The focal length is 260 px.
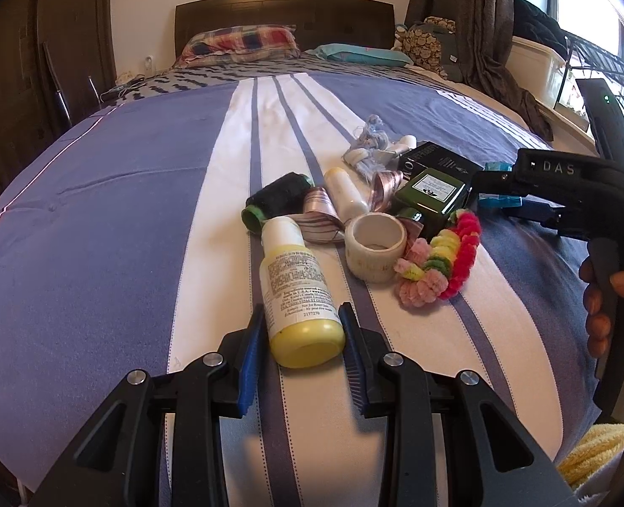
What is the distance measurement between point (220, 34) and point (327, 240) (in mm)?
1483

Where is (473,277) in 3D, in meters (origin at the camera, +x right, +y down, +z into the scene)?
(0.100, 0.015, 0.138)

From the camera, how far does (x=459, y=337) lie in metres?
0.112

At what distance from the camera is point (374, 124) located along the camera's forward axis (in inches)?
8.75

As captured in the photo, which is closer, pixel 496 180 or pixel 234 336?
pixel 234 336

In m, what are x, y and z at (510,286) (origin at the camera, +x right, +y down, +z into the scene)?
(0.128, 0.022, 0.131)

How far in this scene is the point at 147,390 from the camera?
0.187 feet

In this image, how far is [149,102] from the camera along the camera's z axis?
496 millimetres

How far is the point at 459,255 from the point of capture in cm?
12.2

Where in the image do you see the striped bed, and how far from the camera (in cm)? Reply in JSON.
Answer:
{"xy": [105, 211], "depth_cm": 17.9}

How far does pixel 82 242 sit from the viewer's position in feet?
0.497

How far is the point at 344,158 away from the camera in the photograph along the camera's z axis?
22.5cm

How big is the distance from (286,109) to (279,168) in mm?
202

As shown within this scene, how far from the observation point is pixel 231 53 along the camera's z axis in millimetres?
994

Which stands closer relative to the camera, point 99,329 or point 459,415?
point 459,415

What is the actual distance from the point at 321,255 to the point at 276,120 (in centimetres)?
26.0

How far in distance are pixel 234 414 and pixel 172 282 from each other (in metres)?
0.096

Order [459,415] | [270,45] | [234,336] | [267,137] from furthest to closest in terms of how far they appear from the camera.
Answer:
[270,45] > [267,137] > [234,336] > [459,415]
